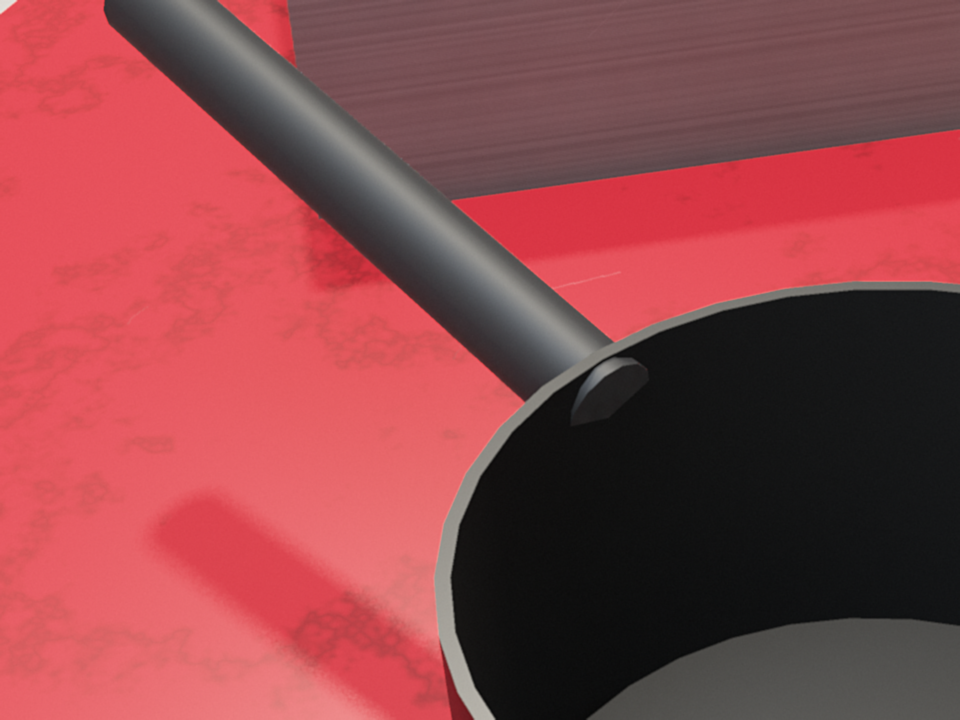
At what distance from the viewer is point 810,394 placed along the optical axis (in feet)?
1.64

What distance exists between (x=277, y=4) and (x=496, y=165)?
0.15 meters

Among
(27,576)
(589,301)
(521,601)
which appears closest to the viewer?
(521,601)

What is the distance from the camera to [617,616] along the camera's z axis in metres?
0.51

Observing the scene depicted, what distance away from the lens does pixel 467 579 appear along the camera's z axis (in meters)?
0.45

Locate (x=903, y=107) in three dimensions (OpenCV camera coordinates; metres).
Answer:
(0.126, -0.075, 0.698)

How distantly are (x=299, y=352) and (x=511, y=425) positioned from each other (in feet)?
0.63

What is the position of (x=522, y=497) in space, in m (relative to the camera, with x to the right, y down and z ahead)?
(0.008, 0.027, 0.468)

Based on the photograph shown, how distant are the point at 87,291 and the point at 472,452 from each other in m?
0.14

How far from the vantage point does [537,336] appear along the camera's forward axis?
480 mm

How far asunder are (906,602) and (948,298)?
0.277 feet

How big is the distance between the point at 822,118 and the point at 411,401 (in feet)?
0.54

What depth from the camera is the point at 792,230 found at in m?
0.67

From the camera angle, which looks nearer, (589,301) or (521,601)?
(521,601)

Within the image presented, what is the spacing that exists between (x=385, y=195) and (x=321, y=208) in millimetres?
19

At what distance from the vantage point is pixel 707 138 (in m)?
0.69

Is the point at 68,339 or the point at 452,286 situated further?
the point at 68,339

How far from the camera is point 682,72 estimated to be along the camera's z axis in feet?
2.23

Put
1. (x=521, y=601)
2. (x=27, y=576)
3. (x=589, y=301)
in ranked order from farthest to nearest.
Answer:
(x=589, y=301)
(x=27, y=576)
(x=521, y=601)

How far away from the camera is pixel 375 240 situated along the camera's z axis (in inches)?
19.94

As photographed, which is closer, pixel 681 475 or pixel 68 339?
pixel 681 475

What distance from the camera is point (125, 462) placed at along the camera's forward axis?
610mm

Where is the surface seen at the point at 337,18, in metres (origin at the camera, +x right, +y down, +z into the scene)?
(-0.040, -0.095, 0.655)
